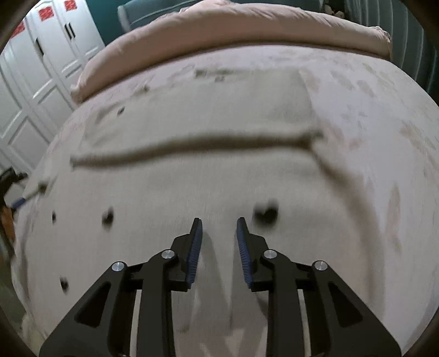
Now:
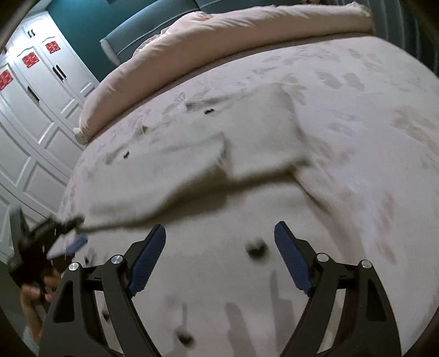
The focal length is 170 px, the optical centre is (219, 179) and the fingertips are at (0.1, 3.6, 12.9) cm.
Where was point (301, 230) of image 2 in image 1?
[313, 201]
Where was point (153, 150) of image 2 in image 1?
[151, 108]
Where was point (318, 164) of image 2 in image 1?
[331, 142]
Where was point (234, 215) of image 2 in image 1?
[239, 174]
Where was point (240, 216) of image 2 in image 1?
[245, 175]
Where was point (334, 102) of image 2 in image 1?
[347, 99]
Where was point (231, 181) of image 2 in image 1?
[238, 140]
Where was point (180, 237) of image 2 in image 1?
[176, 187]
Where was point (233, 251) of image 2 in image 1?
[238, 209]
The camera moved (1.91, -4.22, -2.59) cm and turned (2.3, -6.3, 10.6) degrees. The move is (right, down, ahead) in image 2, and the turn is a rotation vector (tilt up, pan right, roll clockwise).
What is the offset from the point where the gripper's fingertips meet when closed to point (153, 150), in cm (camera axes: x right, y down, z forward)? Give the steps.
In image 1: (151, 108)
Lens distortion: too large to triangulate
Depth by eye: about 32.9 cm
Right of the camera: about -13.5 cm
Down from the camera: about -6.1 cm
From the fingertips = (right, down, depth) - fingertips = (-13.5, -6.1, 32.9) - (0.1, 3.6, 12.9) = (-13.6, -9.7, 20.0) cm
Between the fingers? no
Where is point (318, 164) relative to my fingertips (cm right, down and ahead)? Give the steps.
In image 1: (331, 142)
Lens distortion: too large to triangulate
Depth by eye: about 17.1 cm
Right of the camera: about 11.5 cm
Down from the camera: about -1.8 cm
From the fingertips = (right, down, depth) - fingertips = (11.5, -1.8, 17.1) - (0.1, 3.6, 12.9) = (11.4, -5.4, 4.2) cm
Between the fingers? no
